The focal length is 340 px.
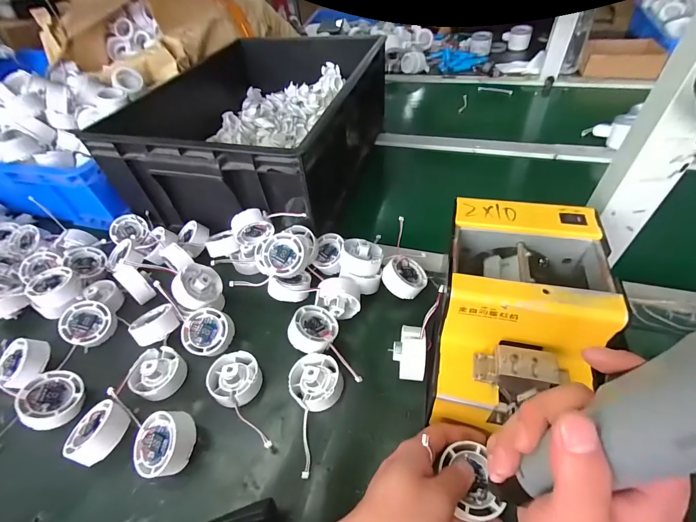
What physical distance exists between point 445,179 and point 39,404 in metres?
1.146

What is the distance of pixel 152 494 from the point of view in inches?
12.37

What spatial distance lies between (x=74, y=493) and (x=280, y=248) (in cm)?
31.2

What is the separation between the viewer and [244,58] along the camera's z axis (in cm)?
75.2

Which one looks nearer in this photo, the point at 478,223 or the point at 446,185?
the point at 478,223

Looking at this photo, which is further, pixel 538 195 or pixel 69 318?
pixel 538 195

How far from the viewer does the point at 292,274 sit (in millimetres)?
423

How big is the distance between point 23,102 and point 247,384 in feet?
1.992

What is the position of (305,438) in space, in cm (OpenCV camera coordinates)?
(-4.2, 17.5, 33.4)

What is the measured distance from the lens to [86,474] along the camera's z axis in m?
0.324

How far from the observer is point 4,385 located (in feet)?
1.235

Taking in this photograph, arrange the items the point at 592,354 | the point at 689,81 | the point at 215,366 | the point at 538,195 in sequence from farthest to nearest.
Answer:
the point at 538,195, the point at 215,366, the point at 689,81, the point at 592,354

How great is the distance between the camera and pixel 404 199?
1.222 m

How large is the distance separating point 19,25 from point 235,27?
4.077 ft

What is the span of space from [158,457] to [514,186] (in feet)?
3.694

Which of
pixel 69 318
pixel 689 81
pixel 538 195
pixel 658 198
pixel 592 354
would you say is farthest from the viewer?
pixel 538 195

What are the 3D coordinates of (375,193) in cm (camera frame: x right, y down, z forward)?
(6.2, -15.0, 75.5)

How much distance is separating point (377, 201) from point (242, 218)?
0.386 m

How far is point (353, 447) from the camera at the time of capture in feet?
1.045

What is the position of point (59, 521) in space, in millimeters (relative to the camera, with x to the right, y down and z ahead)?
(-261, 236, 307)

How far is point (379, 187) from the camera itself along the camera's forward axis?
0.785 metres

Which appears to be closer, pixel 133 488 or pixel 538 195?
pixel 133 488

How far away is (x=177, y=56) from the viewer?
65.4cm
